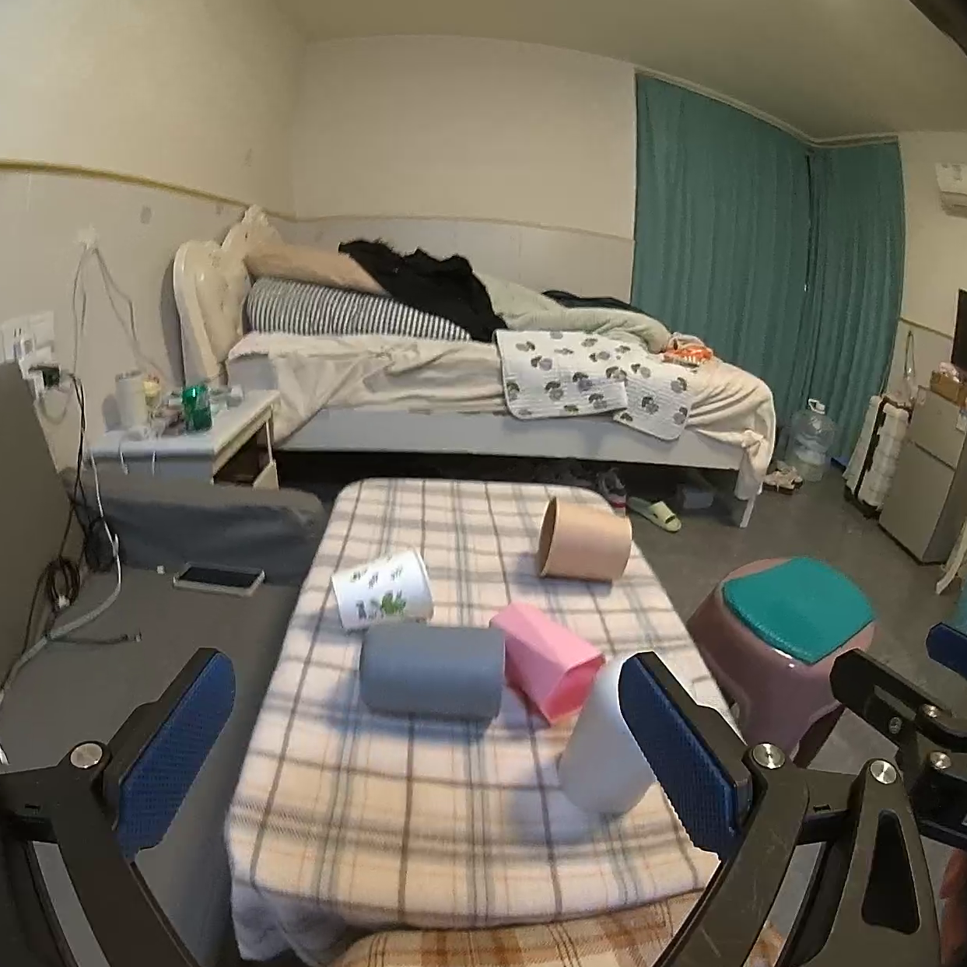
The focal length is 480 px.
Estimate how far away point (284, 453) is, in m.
1.641
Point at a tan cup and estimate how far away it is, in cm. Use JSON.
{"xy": [583, 541], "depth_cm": 46.5}
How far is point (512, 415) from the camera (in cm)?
144.1
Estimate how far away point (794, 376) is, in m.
2.701
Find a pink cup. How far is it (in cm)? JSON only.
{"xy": [544, 660], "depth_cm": 32.8}
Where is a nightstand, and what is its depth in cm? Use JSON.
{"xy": [187, 443], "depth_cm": 95.5}
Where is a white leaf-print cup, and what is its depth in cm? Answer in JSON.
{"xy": [383, 590], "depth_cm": 40.3}
